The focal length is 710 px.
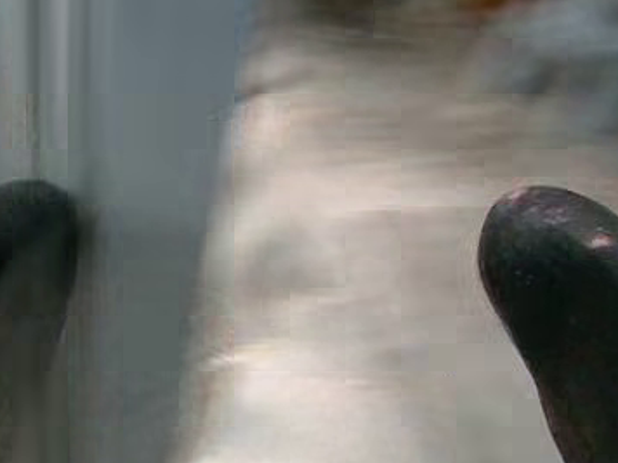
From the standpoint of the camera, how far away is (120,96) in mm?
88

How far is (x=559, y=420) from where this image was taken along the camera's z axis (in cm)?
9.0

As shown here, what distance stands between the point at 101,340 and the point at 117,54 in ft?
0.17

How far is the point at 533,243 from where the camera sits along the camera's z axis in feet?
0.29

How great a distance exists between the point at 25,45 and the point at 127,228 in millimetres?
29

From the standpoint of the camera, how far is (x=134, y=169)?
0.312 feet

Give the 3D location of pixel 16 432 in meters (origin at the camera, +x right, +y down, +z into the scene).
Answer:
(-0.034, 0.023, 0.080)

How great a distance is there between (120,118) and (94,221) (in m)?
0.02

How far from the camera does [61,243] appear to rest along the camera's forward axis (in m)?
0.09

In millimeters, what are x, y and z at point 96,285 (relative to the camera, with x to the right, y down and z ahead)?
(-32, 8, 107)

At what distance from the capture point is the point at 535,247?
89 millimetres

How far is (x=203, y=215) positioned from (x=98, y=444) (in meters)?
0.06

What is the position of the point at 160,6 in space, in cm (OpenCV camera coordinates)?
(-1.8, -2.7, 8.2)

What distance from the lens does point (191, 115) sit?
0.09 m

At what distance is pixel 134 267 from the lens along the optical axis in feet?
0.35

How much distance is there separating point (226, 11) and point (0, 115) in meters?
0.04

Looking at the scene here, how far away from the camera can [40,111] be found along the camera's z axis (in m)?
0.09
